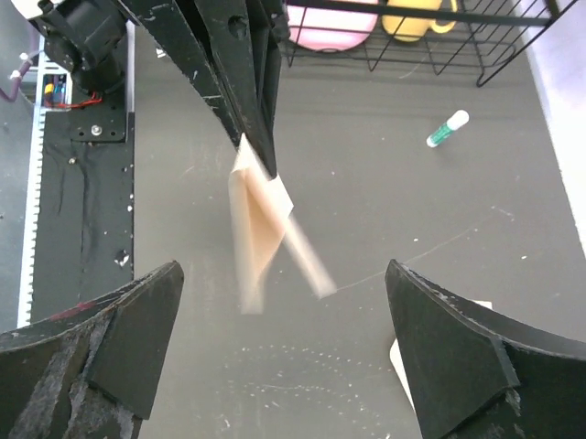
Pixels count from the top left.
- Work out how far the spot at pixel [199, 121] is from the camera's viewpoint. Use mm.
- Approx. 528 millimetres.
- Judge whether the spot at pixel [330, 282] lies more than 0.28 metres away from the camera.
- Yes.
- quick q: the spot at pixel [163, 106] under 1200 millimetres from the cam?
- Yes.
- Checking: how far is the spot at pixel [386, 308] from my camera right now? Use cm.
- Approx. 50.8 centimetres.
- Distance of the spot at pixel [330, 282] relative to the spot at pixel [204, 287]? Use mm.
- Approx. 172 millimetres.
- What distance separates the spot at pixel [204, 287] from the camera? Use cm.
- Approx. 47.2 centimetres.
